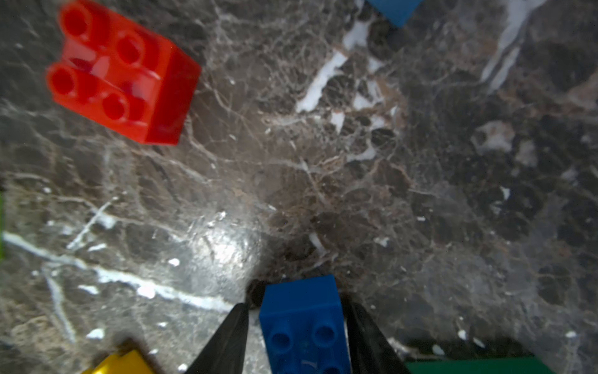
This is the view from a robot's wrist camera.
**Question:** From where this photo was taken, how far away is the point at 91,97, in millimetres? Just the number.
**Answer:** 67

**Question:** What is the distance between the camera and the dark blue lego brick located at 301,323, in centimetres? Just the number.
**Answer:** 7.8

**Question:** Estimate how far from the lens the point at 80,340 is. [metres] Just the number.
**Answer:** 0.105

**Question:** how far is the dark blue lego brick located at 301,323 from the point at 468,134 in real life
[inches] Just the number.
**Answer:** 3.8

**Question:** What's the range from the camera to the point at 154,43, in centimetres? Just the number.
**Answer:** 6.4

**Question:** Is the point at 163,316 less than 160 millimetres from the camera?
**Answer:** yep

